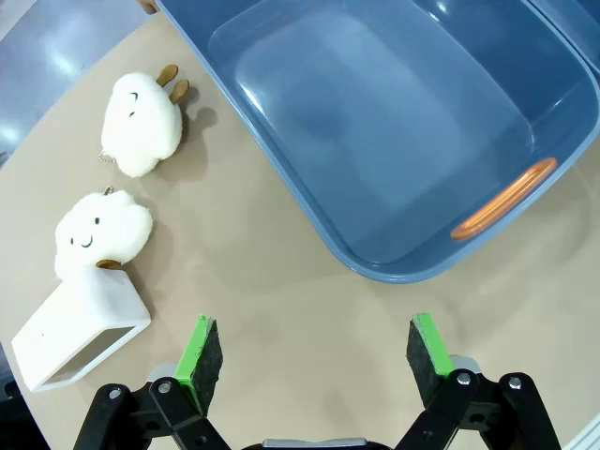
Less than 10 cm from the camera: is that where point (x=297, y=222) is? no
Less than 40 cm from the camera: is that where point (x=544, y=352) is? yes
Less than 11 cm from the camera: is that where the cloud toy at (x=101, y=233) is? no
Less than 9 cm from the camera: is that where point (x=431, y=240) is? no
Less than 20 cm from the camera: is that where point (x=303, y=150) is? no
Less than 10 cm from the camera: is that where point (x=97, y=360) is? no
